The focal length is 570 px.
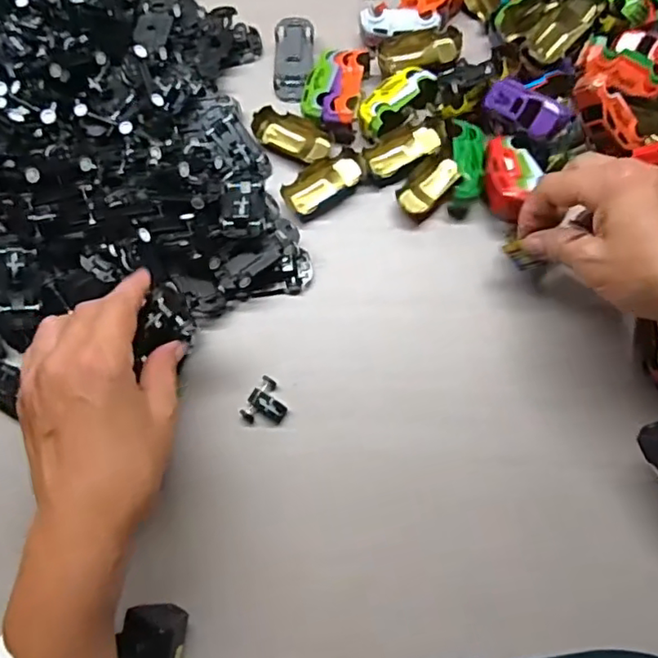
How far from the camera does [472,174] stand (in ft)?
1.346

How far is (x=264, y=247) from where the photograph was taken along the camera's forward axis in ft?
1.328

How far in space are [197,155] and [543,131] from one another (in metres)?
0.242

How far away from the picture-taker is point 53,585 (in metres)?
0.283

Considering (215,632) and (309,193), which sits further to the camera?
(309,193)

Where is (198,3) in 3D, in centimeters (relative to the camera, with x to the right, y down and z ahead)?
(-10.7, -26.6, 47.0)

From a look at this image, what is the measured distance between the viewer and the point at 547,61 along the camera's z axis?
446 mm

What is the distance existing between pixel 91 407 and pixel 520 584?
0.952 feet

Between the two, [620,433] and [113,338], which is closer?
[113,338]

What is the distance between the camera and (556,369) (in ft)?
1.326

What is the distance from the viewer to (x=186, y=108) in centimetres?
44.1

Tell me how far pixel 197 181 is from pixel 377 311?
157 millimetres

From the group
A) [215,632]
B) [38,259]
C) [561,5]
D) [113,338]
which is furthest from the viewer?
[561,5]

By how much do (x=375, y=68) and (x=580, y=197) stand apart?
217mm

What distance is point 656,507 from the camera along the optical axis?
0.365 meters

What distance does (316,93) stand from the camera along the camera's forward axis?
1.410 ft

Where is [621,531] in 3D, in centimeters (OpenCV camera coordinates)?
(18.8, 13.0, 36.9)

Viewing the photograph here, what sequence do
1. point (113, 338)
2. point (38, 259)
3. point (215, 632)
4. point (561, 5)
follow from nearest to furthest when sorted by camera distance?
1. point (113, 338)
2. point (215, 632)
3. point (38, 259)
4. point (561, 5)

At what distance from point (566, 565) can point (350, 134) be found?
0.337m

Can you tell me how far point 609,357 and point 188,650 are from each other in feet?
1.096

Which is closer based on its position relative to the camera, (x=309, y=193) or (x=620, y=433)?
(x=620, y=433)

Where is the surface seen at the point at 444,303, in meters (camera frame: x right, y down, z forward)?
(0.085, -0.019, 0.423)

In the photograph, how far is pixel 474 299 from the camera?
0.421 meters
